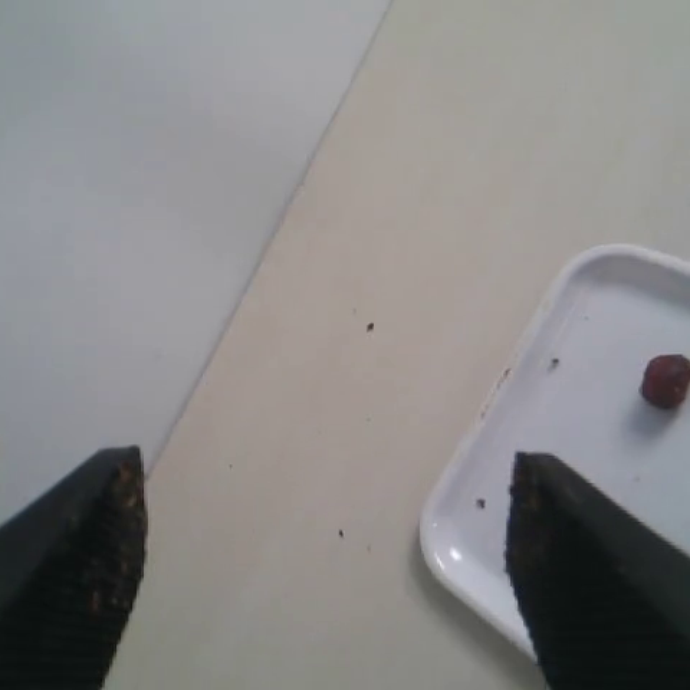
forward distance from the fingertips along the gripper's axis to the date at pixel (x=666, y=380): 7.2 in
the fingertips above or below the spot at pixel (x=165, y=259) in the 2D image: below
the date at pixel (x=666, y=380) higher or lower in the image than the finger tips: higher
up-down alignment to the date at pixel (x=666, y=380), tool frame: down 2.6 in
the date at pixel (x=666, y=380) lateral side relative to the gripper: right
